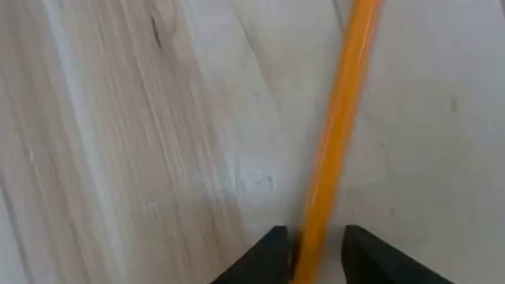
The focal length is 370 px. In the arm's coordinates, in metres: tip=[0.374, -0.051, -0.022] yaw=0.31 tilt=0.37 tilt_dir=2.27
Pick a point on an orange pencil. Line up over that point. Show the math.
Orange pencil: pixel (323, 168)
Where the gripper would land: (321, 243)
Gap right in the picture ≈ 0.002 m
Gap up in the picture ≈ 0.022 m
Picture right, in the arm's axes = (cos(yaw), sin(yaw)) = (cos(0.31), sin(0.31)) = (0.952, 0.305)
Picture up, in the arm's axes = (-sin(yaw), cos(yaw)) = (-0.305, 0.952)
Move = gap right × picture right + gap up × picture up = 0.002 × (0.952, 0.305) + 0.022 × (-0.305, 0.952) = (-0.005, 0.022) m
New position = tip + move = (0.374, -0.051) + (-0.005, 0.022) = (0.369, -0.029) m
Distance to move = √((-0.005)² + 0.022²) = 0.023 m
Lined up before moving (within 0.02 m)? 0.023 ≥ 0.02, so no
